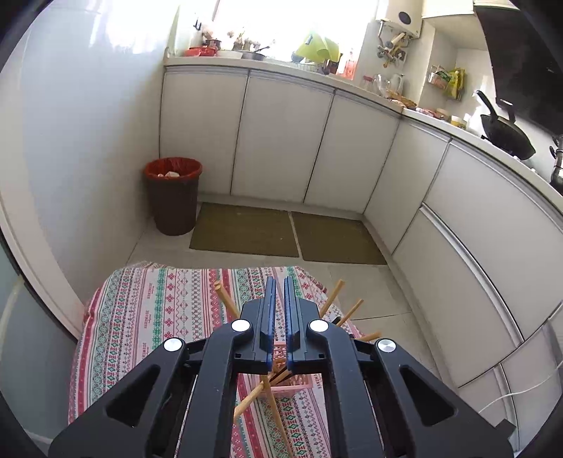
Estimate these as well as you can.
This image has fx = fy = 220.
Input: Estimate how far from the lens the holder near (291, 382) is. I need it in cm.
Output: 29.3 cm.
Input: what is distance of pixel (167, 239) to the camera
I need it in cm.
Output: 88.8 cm.
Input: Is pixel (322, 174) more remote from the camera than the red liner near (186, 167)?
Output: Yes.
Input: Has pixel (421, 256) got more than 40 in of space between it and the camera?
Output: No.
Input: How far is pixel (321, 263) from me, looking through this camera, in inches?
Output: 38.7 in.
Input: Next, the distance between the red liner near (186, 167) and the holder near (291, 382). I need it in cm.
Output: 94.2 cm.
